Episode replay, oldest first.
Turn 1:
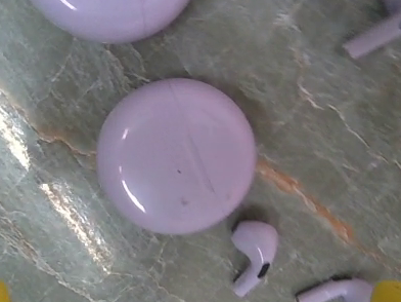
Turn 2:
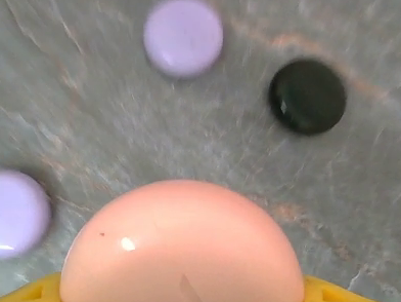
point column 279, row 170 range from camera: 10.2 inches
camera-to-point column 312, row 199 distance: 10.2 inches
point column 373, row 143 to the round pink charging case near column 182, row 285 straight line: 9.1 inches
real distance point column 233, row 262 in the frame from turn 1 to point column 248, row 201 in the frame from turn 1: 1.0 inches
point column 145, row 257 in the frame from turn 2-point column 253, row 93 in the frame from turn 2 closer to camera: point column 145, row 257 in the frame from turn 2
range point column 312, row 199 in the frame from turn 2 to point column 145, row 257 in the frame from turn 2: 8.1 inches
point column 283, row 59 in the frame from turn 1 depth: 5.2 inches
